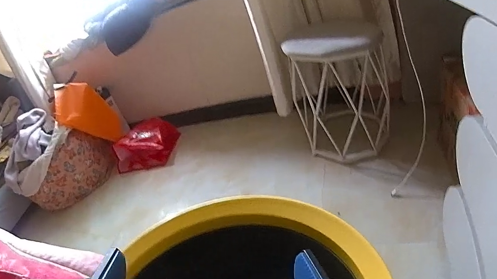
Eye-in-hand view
[request] If this photo were flipped top-to-bottom, on which side would the orange bag at [80, 109] appear, left or right?
[reply] left
[request] If air were blown at the red bag at [148, 145] from the outside inward toward the photo's middle, which way would the red bag at [148, 145] be pushed, left or right?
[reply] right
[request] Suppose someone pokes the orange bag at [80, 109] so it slides right in the picture; does it go toward the centre or away from the centre of the frame?
[reply] toward the centre
